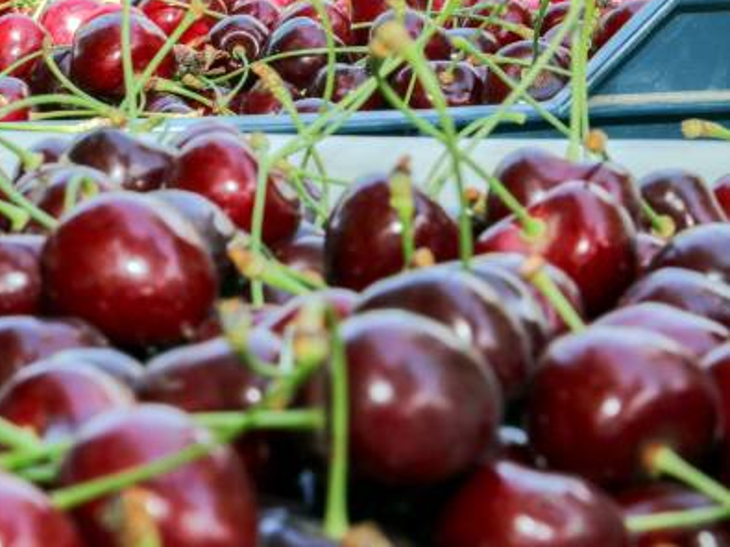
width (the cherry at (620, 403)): 1.0 inches
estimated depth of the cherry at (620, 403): 12.8 inches
